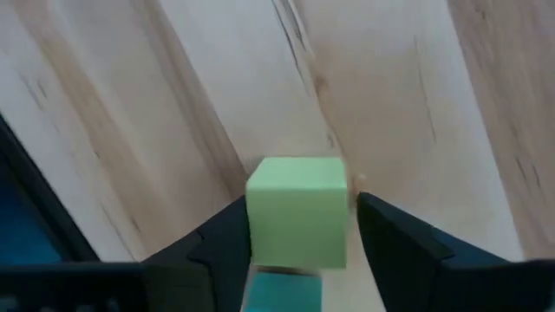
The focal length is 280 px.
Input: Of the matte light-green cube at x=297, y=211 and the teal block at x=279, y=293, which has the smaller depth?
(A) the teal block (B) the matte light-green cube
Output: B
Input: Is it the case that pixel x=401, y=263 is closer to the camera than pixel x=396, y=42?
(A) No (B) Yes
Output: B
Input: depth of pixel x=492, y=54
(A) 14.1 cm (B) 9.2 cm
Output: B
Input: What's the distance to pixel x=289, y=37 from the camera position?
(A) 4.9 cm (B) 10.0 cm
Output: B
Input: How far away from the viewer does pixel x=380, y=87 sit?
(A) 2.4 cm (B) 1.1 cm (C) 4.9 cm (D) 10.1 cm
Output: D
